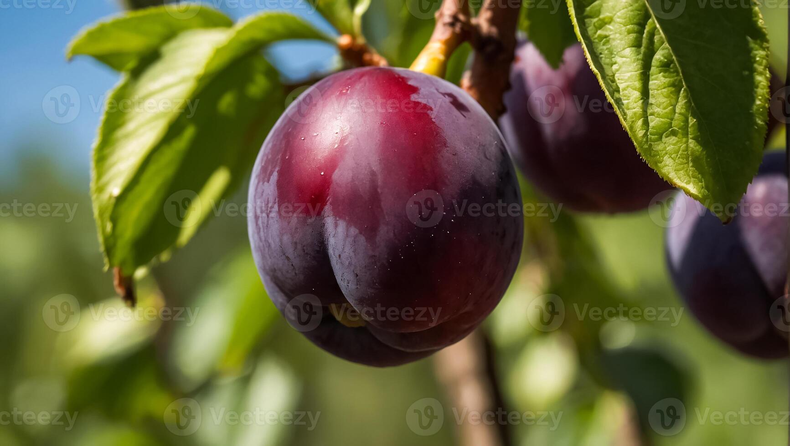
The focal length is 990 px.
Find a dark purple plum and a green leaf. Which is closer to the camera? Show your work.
Dark purple plum: pixel (383, 214), depth: about 16.0 cm
Green leaf: pixel (184, 134), depth: about 21.3 cm
Compare the depths: 16.0 < 21.3
Answer: dark purple plum
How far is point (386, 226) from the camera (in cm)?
16.0
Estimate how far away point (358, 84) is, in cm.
17.1
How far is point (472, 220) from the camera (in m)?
0.163
